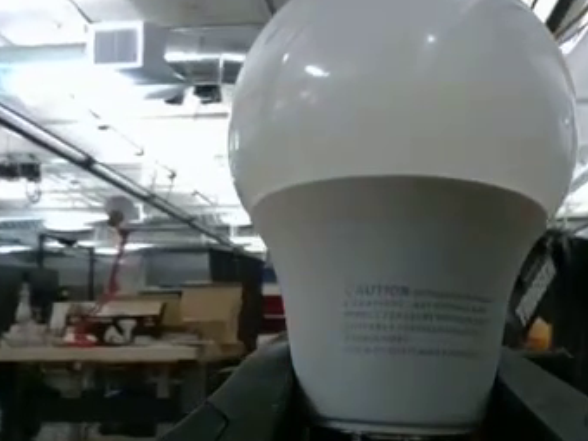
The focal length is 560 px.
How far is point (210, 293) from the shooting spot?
99.18 inches

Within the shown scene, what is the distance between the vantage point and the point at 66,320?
239.7 centimetres

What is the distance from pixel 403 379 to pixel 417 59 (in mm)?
45

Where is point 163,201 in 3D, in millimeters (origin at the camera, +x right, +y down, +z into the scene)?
(-1181, -165, 5240)

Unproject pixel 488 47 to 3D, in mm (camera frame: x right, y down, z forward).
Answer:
(28, -24, 79)

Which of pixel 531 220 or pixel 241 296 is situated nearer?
pixel 531 220

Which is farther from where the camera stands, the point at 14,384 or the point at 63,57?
the point at 63,57

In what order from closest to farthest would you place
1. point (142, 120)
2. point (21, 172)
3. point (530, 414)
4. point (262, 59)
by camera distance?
1. point (530, 414)
2. point (262, 59)
3. point (142, 120)
4. point (21, 172)

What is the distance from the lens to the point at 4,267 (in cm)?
260.7

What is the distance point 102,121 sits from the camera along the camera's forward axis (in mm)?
4505

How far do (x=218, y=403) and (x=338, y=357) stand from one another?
0.72 inches

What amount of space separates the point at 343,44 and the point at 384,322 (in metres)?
0.040

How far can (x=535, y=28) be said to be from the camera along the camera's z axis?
86 mm

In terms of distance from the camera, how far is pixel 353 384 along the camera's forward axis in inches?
3.09

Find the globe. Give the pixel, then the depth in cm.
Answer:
(400, 170), 7.7 cm

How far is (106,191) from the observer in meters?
5.108

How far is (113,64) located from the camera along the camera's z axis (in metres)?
3.538
